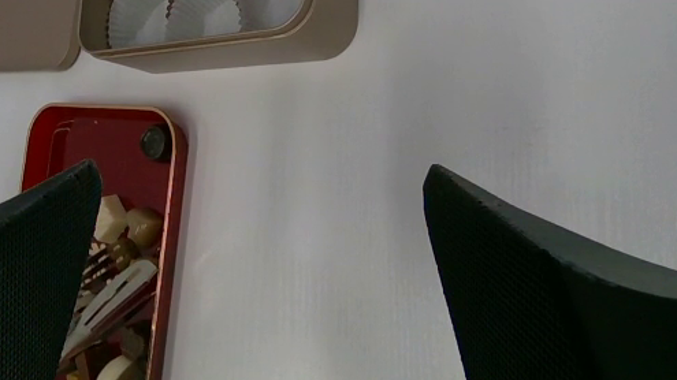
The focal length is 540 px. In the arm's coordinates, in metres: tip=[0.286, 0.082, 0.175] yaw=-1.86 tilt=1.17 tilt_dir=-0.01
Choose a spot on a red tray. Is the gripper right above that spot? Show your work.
Red tray: at (69, 136)
Where the gripper would land: (431, 203)
Error right in the picture ≈ -0.297 m
Error up in the picture ≈ 0.061 m
Picture right, in the arm's axes = (cos(yaw), sin(yaw)) = (cos(-1.86), sin(-1.86)) = (-0.285, -0.958)
Picture up, in the arm's axes = (-sin(yaw), cos(yaw)) = (0.958, -0.285)
Move = error right × picture right + error up × picture up = -0.297 × (-0.285, -0.958) + 0.061 × (0.958, -0.285) = (0.143, 0.267) m
New position = tip + move = (0.286, 0.082) + (0.143, 0.267) = (0.429, 0.349) m
Distance to move = √(0.143² + 0.267²) = 0.303 m
Lined up (within 0.02 m)? 0.303 ≥ 0.02, so no
